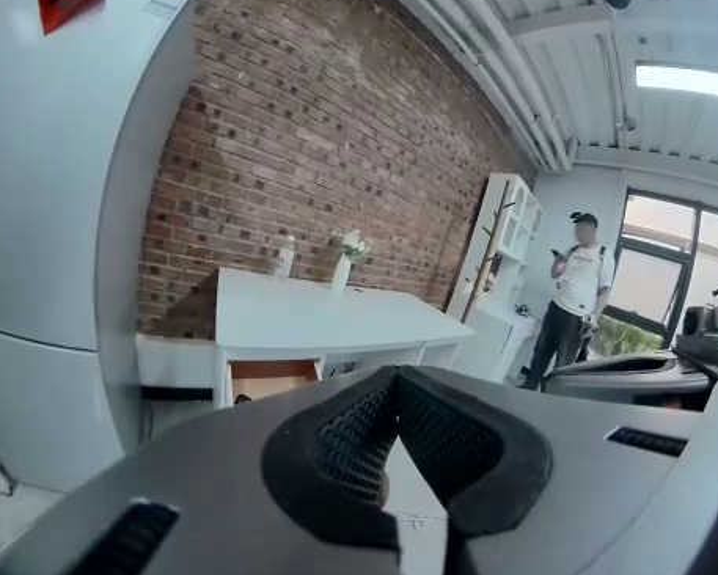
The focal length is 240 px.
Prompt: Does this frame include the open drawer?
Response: Yes.

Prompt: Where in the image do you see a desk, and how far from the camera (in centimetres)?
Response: (327, 314), 93.9cm

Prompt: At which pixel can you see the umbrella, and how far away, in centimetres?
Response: I can't see the umbrella here.

